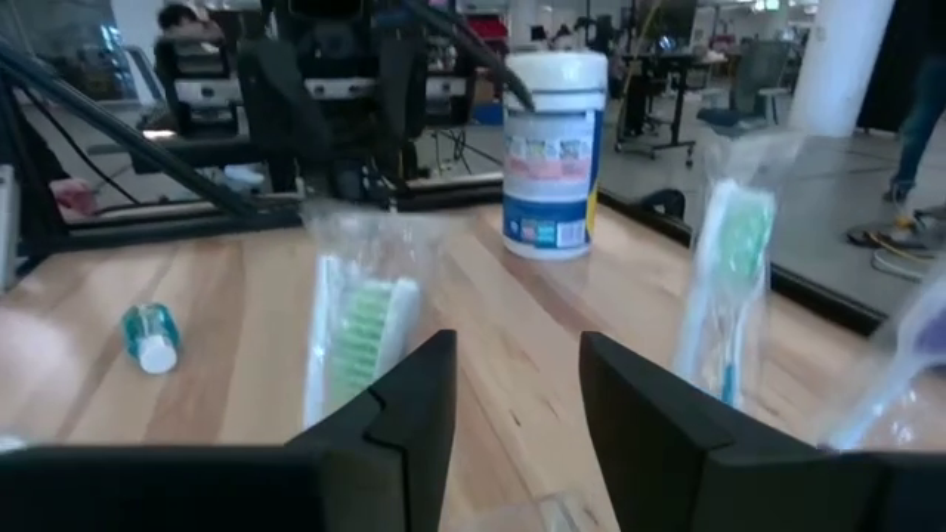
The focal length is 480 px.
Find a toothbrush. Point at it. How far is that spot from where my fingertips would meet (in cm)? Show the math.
Where the fingertips would meet: pixel (519, 350), depth ≈ 10.9 cm
Toothbrush: pixel (741, 209), depth ≈ 13.9 cm
Forward = object depth - fingertip depth = 13.9 - 10.9 = 3.0 cm
Right of the fingertips ≈ 6.8 cm
Down from the fingertips ≈ -3.6 cm
Total distance = sqrt(forward^2 + right^2 + down^2) = sqrt(3.0^2 + 6.8^2 + (-3.6)^2) = 8.3 cm
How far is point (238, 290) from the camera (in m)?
0.483
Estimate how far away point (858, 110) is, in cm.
526.3
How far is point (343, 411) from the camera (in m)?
0.069
